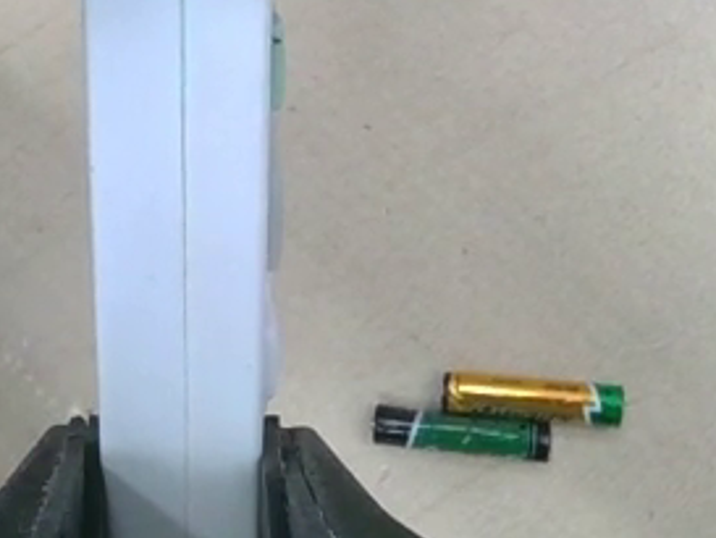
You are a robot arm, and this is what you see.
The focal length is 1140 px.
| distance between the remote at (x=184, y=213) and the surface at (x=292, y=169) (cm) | 18.5 |
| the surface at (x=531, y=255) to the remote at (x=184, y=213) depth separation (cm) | 18.0 |
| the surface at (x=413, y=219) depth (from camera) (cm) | 29.7 |
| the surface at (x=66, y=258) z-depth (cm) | 30.3 |
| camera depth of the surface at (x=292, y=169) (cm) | 29.9 |
